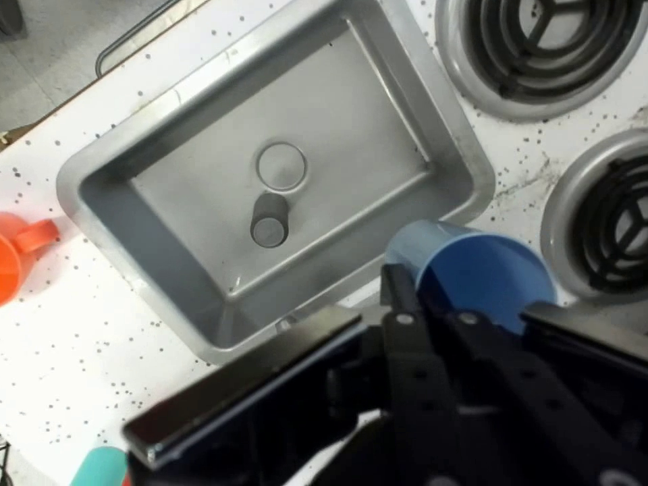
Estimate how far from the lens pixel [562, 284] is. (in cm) approx. 35.5 cm
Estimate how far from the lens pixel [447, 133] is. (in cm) approx. 30.9 cm
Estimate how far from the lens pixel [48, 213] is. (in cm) approx. 32.2 cm
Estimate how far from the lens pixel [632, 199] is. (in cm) approx. 32.5 cm
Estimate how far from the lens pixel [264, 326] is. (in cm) approx. 36.0 cm
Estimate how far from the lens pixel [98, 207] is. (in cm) approx. 33.0 cm
